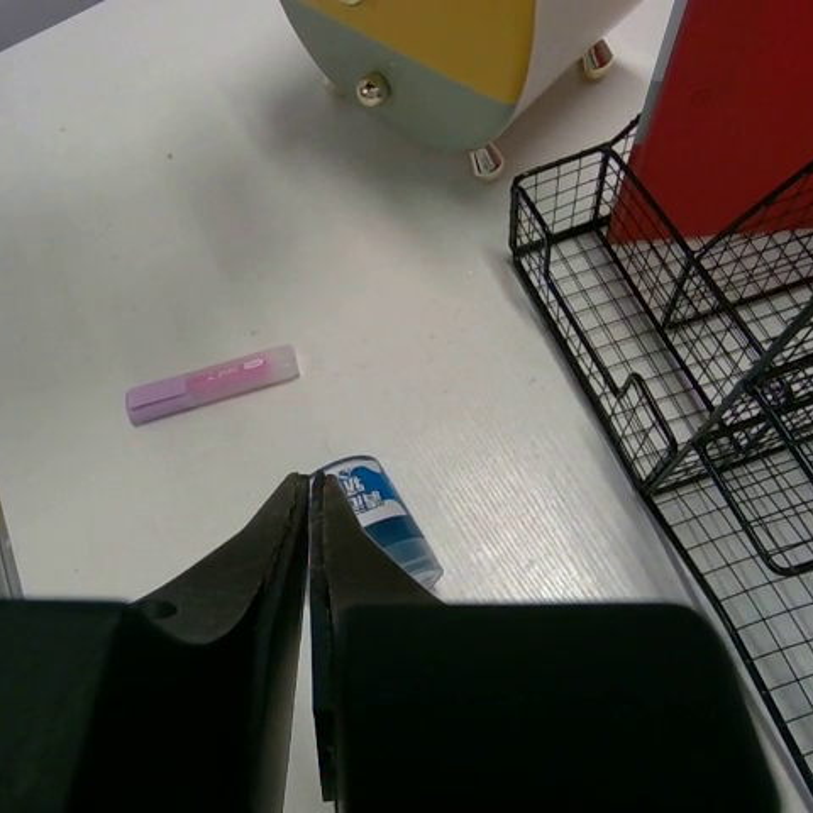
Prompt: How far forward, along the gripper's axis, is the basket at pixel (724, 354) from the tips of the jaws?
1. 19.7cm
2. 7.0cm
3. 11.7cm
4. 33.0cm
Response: 1

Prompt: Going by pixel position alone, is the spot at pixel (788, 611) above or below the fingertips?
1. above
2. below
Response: 2

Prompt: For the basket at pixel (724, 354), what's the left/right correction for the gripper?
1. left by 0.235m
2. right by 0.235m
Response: 2

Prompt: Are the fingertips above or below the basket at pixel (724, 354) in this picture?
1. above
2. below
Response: 2

